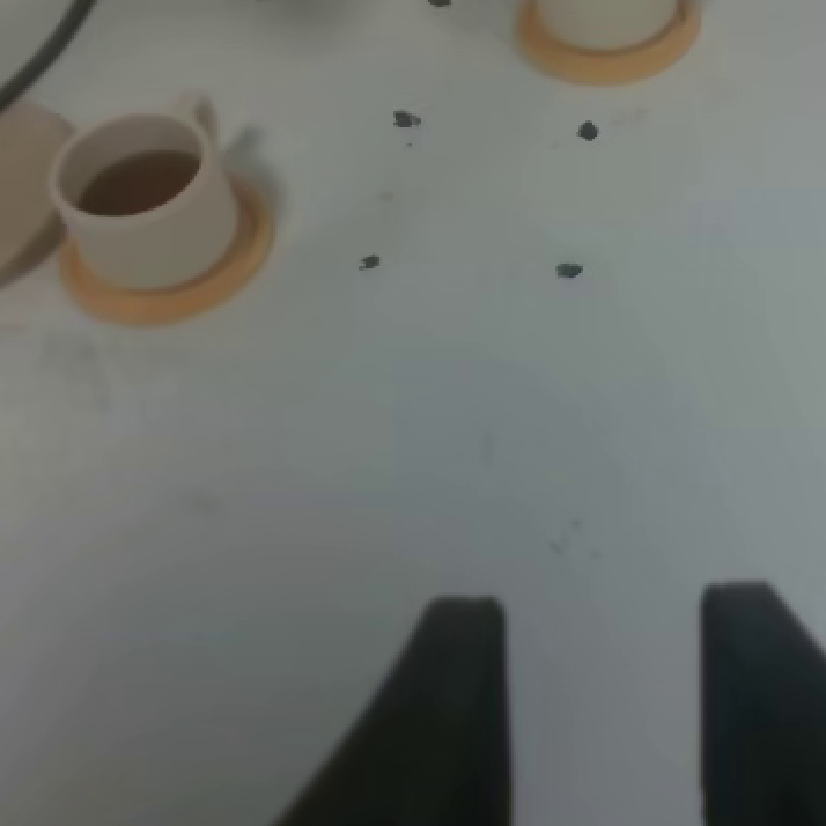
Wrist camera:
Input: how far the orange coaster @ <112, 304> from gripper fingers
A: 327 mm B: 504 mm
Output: A
